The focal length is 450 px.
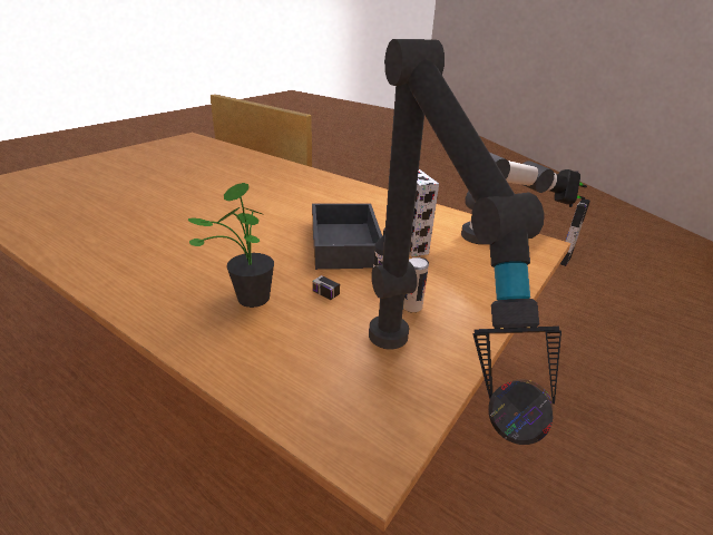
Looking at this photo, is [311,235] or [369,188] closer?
[311,235]

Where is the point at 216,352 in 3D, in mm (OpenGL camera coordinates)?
(-304, -186, -969)

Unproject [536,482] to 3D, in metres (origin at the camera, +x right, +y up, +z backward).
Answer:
(0.572, -0.682, -1.416)

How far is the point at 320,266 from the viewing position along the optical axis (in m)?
1.276

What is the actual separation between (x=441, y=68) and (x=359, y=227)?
822 millimetres

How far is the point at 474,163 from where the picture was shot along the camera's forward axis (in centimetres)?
65.9

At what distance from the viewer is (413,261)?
3.526 ft

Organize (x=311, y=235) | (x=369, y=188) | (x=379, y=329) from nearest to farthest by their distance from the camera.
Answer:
(x=379, y=329) < (x=311, y=235) < (x=369, y=188)

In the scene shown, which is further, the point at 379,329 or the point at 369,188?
the point at 369,188

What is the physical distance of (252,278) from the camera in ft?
3.448

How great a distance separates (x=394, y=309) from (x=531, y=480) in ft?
2.902

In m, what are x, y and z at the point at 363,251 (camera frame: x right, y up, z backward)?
(0.021, 0.046, -1.265)

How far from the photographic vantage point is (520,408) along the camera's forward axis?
54.8 centimetres

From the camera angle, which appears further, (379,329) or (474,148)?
(379,329)

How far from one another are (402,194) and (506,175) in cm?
65.5

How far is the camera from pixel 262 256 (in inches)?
44.32

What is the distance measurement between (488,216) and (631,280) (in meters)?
2.300

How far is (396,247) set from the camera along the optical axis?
885 millimetres

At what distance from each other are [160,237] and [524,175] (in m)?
1.185

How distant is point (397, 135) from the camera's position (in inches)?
30.74

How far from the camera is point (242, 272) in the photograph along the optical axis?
41.71 inches

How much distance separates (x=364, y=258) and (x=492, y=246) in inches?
25.90

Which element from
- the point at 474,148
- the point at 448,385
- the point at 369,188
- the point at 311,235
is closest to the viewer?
the point at 474,148
